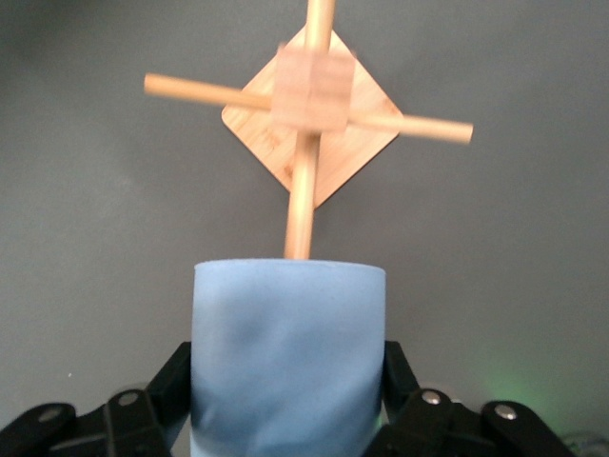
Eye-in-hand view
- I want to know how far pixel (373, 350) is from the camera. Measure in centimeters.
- around 12.2 centimetres
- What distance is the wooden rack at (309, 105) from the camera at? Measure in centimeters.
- around 11.5 centimetres
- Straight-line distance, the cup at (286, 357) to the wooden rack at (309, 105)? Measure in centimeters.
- around 7.7 centimetres
